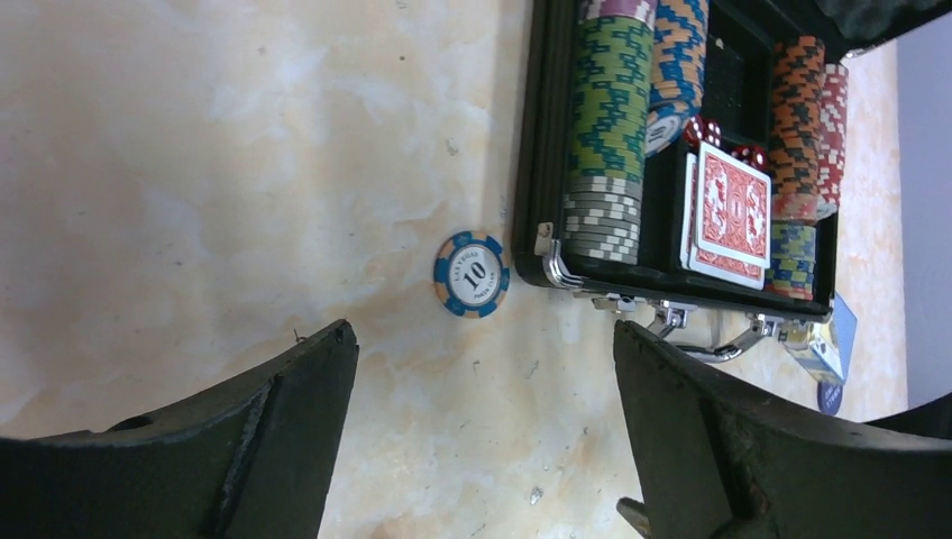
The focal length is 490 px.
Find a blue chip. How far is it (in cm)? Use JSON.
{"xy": [470, 268], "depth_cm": 22.3}
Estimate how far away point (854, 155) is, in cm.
49.4
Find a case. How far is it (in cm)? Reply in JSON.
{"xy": [854, 25], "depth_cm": 35.9}
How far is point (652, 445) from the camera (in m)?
0.114
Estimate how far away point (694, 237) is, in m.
0.274
